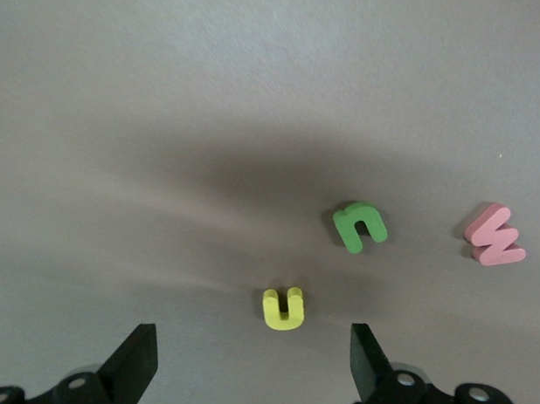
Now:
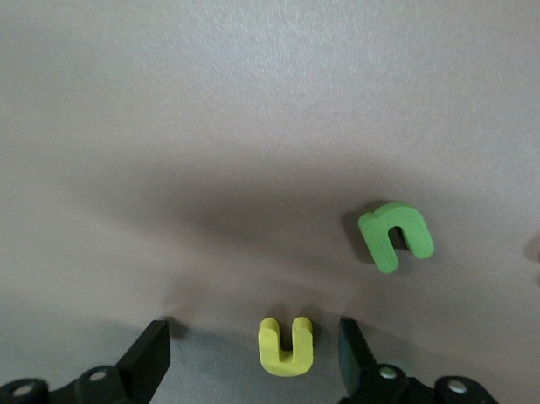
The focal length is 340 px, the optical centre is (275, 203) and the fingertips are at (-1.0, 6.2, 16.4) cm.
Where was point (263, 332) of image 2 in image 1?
[266, 300]
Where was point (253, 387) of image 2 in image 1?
[254, 334]
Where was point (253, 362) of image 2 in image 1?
[252, 313]
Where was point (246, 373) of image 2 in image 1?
[247, 321]
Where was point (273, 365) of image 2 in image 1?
[275, 322]
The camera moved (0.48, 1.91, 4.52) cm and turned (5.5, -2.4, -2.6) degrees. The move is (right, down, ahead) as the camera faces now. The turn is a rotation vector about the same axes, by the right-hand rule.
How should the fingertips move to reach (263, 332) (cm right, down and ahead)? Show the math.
Match in image 1: (266, 300)
Lens distortion: small
With the camera's turn undone = (266, 300) rotated by (-5.5, 2.4, 2.6) degrees = (275, 336)
Shift in x = 275 - 263 = 12 px
Pixels from centre = 275 - 275 = 0 px
Depth = (focal length * move right - pixels from centre * move ahead) / shift = (340 * 0.48 - 0 * 4.52) / 12 = (163.2 - 0) / 12 = 163.2 / 12 = 13.6 cm
Right of the camera = (x - centre x) * depth / focal length = (263 - 275) * 13.6 / 340 = -0.5 cm
Down from the camera = (y - centre y) * depth / focal length = (332 - 203) * 13.6 / 340 = 5.2 cm
Offset = (right, down, depth) - fingertips = (-0.5, 5.2, 13.6) - (-1.0, 6.2, 16.4) = (0.5, -1.0, -2.8) cm
Between the fingers? maybe
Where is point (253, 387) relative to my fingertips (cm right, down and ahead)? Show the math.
Match in image 1: (254, 334)
Lens distortion: small, but there's too little parallax to triangulate reliably
Depth by eye: about 15.6 cm
Right of the camera = (x - centre x) * depth / focal length = (253 - 275) * 15.6 / 340 = -1.0 cm
Down from the camera = (y - centre y) * depth / focal length = (387 - 203) * 15.6 / 340 = 8.4 cm
Offset = (right, down, depth) - fingertips = (-1.0, 8.4, 15.6) - (-1.0, 6.2, 16.4) = (0.0, 2.2, -0.8) cm
Between the fingers? no
